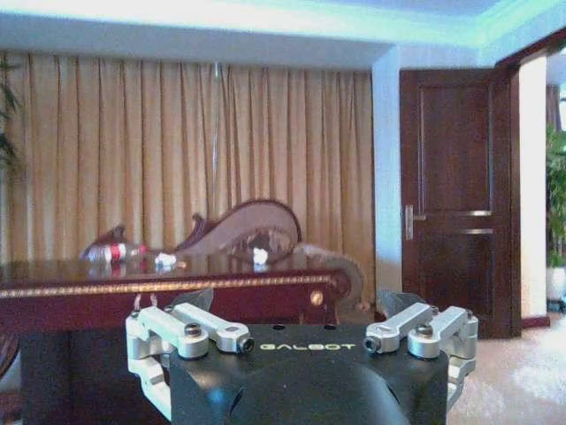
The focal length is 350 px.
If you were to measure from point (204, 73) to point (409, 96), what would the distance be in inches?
71.39

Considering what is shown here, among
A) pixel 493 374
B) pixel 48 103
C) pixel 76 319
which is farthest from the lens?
pixel 48 103

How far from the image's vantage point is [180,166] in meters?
3.135

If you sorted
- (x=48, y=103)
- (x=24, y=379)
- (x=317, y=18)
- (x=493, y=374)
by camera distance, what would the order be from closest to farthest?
(x=24, y=379) → (x=493, y=374) → (x=317, y=18) → (x=48, y=103)

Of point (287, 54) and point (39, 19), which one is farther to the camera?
point (287, 54)

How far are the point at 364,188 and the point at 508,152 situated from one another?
1287 millimetres

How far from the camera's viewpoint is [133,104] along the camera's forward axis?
305.5 centimetres

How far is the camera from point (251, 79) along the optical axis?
3281 millimetres

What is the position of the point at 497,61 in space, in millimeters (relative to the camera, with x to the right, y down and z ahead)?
(1624, -1141, 2553)

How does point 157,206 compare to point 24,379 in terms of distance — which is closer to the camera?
point 24,379

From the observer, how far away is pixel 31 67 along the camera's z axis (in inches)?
113.96

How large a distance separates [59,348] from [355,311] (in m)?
1.441

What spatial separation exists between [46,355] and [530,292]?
3.132 metres

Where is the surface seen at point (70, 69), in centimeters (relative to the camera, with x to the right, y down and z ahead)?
(-180.3, -125.3, 295.4)

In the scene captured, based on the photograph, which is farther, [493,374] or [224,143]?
[224,143]

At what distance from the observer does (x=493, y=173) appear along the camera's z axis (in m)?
2.539

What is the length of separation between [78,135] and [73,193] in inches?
19.67

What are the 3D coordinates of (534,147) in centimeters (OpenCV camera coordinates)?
(194.8, -51.4, 261.8)

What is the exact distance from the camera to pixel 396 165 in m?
2.645

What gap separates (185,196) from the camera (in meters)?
3.148

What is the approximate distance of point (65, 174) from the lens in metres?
2.954

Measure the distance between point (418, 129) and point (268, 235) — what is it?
1357 millimetres

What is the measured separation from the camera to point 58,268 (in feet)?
3.925
